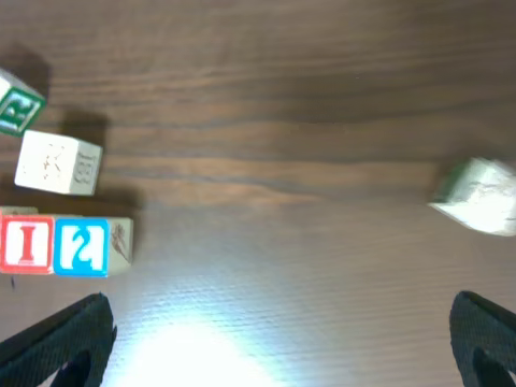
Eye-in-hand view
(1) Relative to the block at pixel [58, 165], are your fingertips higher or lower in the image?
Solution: Lower.
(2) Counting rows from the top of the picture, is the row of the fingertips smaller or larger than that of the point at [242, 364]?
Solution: Smaller.
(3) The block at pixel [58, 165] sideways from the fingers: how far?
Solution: 4.6 inches to the left.
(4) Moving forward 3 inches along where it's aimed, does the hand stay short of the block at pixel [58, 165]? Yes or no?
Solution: Yes.
